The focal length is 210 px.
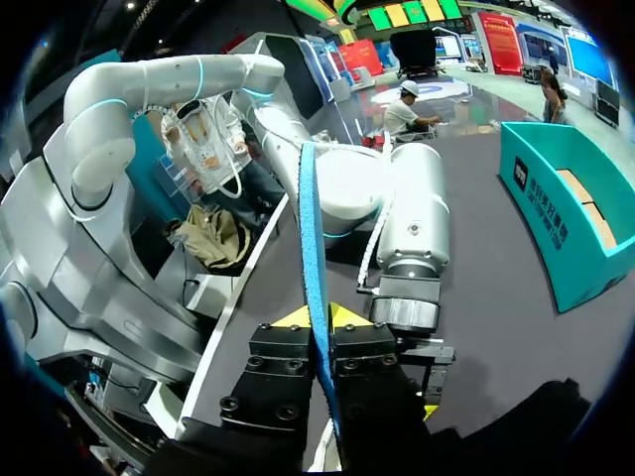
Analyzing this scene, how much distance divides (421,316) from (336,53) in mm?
7562

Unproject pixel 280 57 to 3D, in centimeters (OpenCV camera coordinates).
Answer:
(-103.0, -421.7, 382.6)

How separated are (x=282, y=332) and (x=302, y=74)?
6.238 meters

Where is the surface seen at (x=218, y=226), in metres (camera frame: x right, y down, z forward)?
(-0.831, -0.016, 1.551)

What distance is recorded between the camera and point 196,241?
1.216 metres

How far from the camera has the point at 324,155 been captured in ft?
0.901

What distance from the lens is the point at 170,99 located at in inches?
9.67

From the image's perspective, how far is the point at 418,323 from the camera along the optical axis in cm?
14.4

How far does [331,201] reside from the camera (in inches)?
10.14

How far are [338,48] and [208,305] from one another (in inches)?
295.66

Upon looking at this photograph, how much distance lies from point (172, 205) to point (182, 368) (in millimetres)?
1930

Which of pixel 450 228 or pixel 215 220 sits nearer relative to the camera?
pixel 450 228

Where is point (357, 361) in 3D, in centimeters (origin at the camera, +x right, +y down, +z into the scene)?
(1.4, 5.3, 7.1)

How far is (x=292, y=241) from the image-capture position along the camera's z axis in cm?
51.1

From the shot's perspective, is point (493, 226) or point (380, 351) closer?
point (380, 351)

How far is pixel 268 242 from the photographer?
55.2 cm

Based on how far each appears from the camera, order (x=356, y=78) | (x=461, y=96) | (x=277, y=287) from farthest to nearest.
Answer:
(x=356, y=78) → (x=461, y=96) → (x=277, y=287)

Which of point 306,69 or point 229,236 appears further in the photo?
point 306,69

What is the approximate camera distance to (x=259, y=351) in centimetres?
7.7

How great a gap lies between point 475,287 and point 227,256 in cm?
143.3

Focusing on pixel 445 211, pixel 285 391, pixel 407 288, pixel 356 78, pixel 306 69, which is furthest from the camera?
pixel 356 78

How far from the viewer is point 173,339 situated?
18.49 inches

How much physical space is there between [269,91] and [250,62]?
0.093 metres
